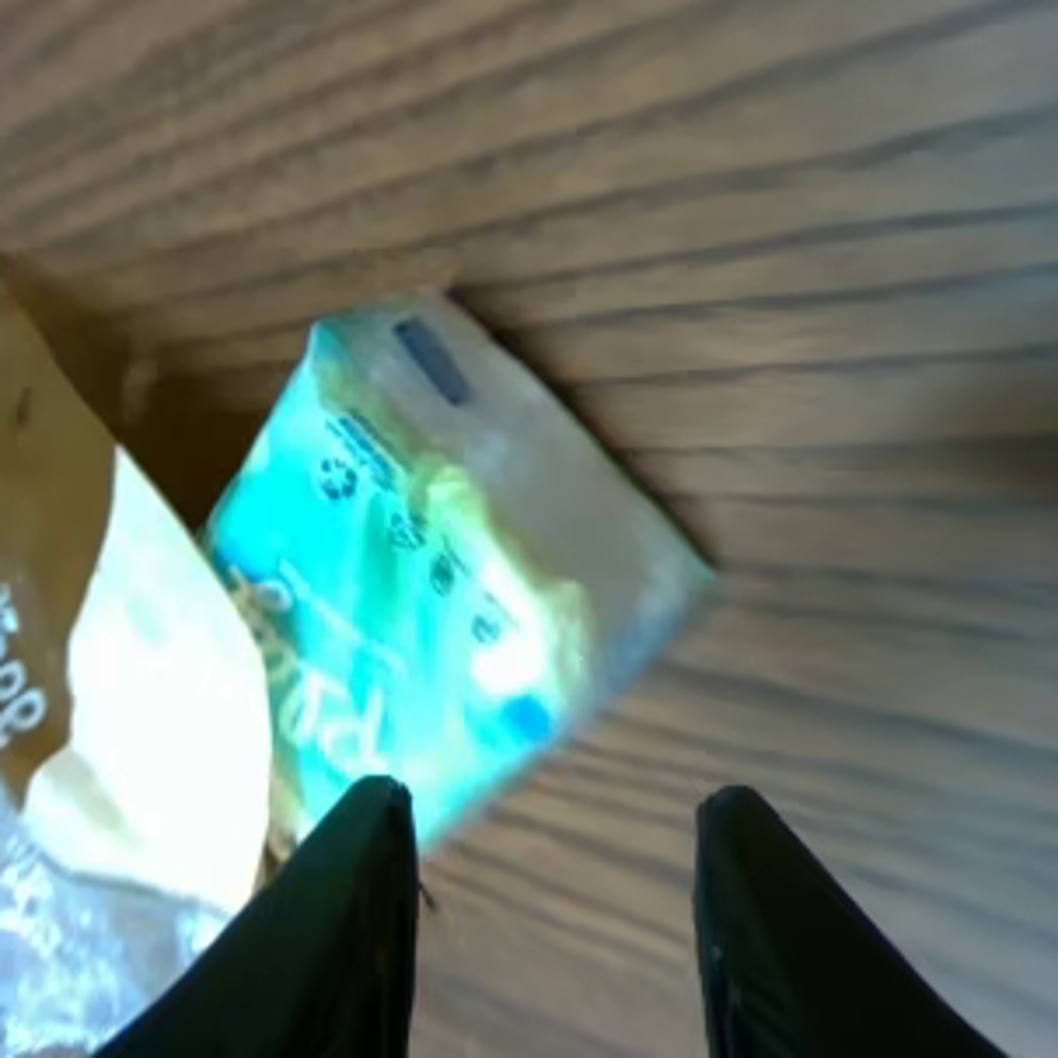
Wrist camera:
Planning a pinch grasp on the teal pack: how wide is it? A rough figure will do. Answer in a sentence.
The real width of the teal pack is roughly 0.05m.
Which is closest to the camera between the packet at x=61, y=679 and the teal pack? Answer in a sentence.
Between the packet at x=61, y=679 and the teal pack, the one more in the foreground is the teal pack.
